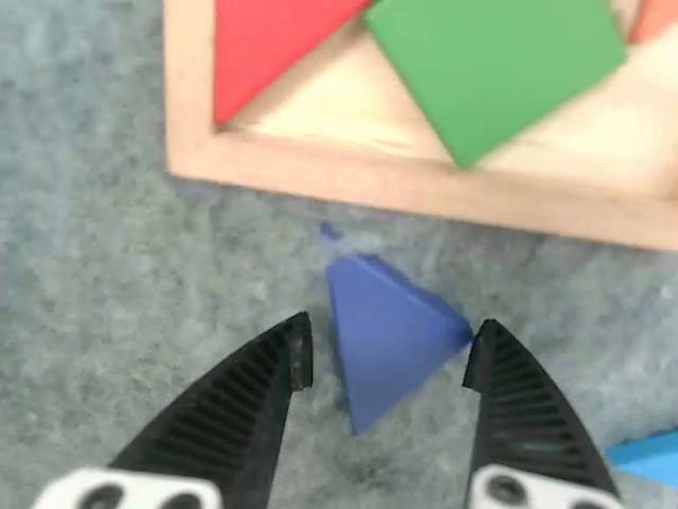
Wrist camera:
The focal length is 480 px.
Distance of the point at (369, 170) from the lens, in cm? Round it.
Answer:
~11 centimetres.
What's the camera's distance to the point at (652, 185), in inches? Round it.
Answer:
~5 inches.
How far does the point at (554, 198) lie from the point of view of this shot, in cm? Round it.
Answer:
~12 centimetres.
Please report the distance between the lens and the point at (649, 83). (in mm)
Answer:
~111 millimetres.
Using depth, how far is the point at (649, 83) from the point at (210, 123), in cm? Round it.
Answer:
~10 centimetres.
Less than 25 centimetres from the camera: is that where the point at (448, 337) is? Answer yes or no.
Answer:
Yes.
